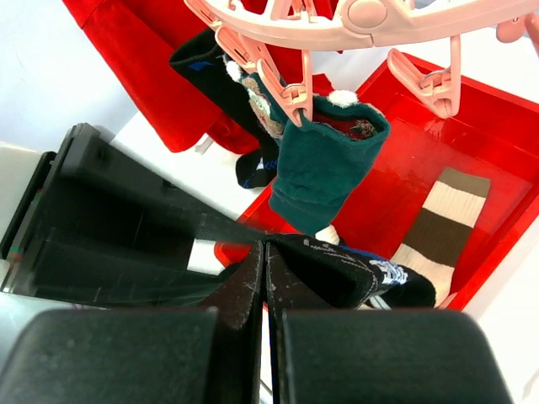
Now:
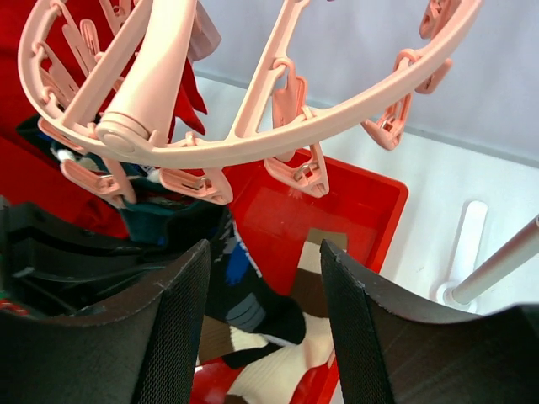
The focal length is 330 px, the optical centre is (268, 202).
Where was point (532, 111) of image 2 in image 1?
out of view
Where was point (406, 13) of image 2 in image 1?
out of view
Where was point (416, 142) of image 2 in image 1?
out of view
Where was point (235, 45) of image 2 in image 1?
out of view
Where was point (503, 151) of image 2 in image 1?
out of view
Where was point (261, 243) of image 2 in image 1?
[385, 176]
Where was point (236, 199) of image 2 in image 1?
hidden
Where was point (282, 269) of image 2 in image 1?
[404, 206]
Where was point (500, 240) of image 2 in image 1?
out of view
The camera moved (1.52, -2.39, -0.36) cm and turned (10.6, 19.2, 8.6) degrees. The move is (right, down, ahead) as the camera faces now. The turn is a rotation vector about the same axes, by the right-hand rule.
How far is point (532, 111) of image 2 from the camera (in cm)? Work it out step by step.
Same point in image 1: out of view, so can't triangulate
Estimated depth ~ 55.6 cm
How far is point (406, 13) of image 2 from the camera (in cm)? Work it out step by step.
Same point in image 1: out of view, so can't triangulate
Estimated depth ~ 52.7 cm
